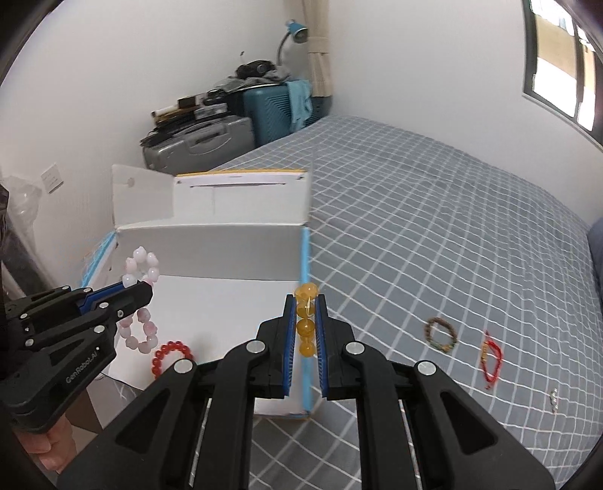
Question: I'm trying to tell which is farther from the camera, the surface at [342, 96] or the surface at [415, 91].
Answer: I think the surface at [342, 96].

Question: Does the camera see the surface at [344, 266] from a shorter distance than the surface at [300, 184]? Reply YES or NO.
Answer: YES

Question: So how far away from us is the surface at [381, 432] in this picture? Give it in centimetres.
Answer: It's roughly 3.9 centimetres from the lens.

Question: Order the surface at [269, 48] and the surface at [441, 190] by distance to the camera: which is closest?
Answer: It looks like the surface at [441, 190] is nearer.

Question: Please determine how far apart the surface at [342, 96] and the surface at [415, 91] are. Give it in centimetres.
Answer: Estimated: 40.5 centimetres.

